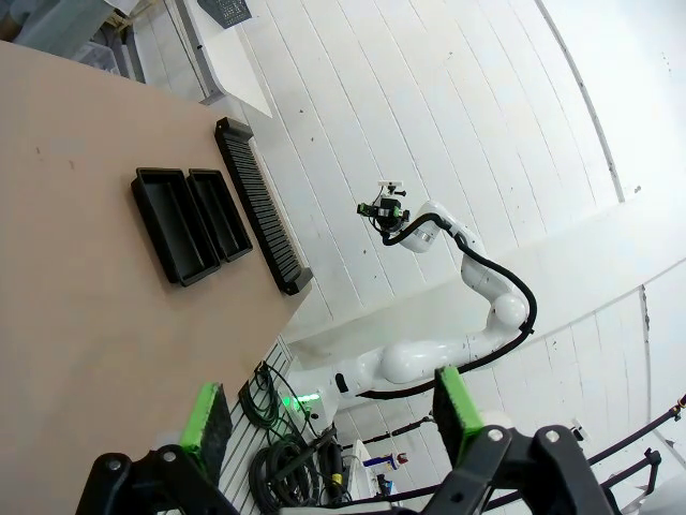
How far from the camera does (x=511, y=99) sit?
1962mm

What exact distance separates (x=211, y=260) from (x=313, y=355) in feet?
5.65

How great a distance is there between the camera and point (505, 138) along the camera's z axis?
2.00 m

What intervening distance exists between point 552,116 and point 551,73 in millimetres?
272

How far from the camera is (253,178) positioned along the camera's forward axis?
101.6cm

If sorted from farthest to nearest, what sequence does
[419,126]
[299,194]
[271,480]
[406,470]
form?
[406,470]
[299,194]
[419,126]
[271,480]

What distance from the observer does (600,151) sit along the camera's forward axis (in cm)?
192.7

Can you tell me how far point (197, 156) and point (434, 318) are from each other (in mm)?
1683

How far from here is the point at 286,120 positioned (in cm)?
212.0

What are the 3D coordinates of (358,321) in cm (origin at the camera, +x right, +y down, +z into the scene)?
(9.9, 34.0, 221.0)

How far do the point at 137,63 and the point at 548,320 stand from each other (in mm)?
3102

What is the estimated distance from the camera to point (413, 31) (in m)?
1.93

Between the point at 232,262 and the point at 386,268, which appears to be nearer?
the point at 232,262

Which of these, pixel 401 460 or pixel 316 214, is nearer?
pixel 401 460

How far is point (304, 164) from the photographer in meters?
2.15

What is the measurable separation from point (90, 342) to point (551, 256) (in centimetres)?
223.2

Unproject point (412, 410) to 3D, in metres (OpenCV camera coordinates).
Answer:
(0.439, 0.917, 2.255)

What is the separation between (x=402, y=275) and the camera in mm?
2175

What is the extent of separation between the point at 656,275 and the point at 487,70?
1694 millimetres

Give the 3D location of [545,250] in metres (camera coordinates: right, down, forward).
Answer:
(1.170, -0.066, 2.016)

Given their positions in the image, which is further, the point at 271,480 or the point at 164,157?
the point at 271,480

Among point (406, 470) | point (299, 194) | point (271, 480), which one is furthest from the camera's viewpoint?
point (406, 470)

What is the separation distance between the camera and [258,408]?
34.94 inches
